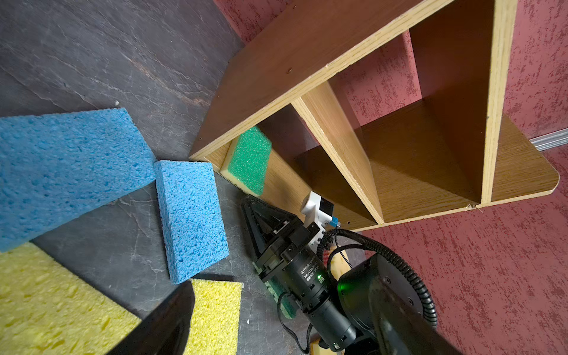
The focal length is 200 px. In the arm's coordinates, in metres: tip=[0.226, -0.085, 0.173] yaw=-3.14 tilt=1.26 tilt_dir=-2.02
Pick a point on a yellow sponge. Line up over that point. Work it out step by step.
Yellow sponge: pixel (58, 317)
Where the gripper would land: (127, 302)
Offset right in the image: about -0.044 m
Offset up in the image: about -0.010 m
Image right, in the arm's axes = (cos(yaw), sin(yaw)) = (cos(-3.14), sin(-3.14)) = (-1.000, -0.002)
Image up, in the arm's axes = (-sin(yaw), cos(yaw)) = (0.002, -1.000)
Move = offset right * image right + offset up * image up = -0.044 * (-1.000, -0.002) + (-0.010) * (0.002, -1.000) = (0.044, 0.010) m
Target = tip + move = (0.226, -0.085) + (0.044, 0.010) = (0.270, -0.075) m
Distance to move = sqrt(0.044^2 + 0.010^2) = 0.045 m
Lined up already (within 0.02 m)? 0.045 >= 0.02, so no
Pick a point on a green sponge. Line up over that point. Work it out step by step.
Green sponge: pixel (245, 164)
Where the gripper would land: (127, 302)
Offset right in the image: about 0.085 m
Offset up in the image: about 0.172 m
Image right, in the arm's axes = (cos(yaw), sin(yaw)) = (cos(-3.14), sin(-3.14)) = (-1.000, -0.002)
Image up, in the arm's axes = (-sin(yaw), cos(yaw)) = (0.002, -1.000)
Move = offset right * image right + offset up * image up = 0.085 * (-1.000, -0.002) + 0.172 * (0.002, -1.000) = (-0.085, -0.172) m
Target = tip + move = (0.226, -0.085) + (-0.085, -0.172) = (0.141, -0.257) m
Distance to move = sqrt((-0.085)^2 + (-0.172)^2) = 0.192 m
Lined up already (within 0.02 m)? 0.192 >= 0.02, so no
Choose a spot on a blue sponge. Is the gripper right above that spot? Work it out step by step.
Blue sponge: pixel (77, 159)
Where the gripper would land: (127, 302)
Offset right in the image: about -0.078 m
Offset up in the image: about 0.093 m
Image right, in the arm's axes = (cos(yaw), sin(yaw)) = (cos(-3.14), sin(-3.14)) = (-1.000, -0.002)
Image up, in the arm's axes = (-sin(yaw), cos(yaw)) = (0.002, -1.000)
Move = offset right * image right + offset up * image up = -0.078 * (-1.000, -0.002) + 0.093 * (0.002, -1.000) = (0.078, -0.093) m
Target = tip + move = (0.226, -0.085) + (0.078, -0.093) = (0.304, -0.178) m
Distance to move = sqrt(0.078^2 + (-0.093)^2) = 0.121 m
Lined up (within 0.02 m)? 0.121 >= 0.02, so no
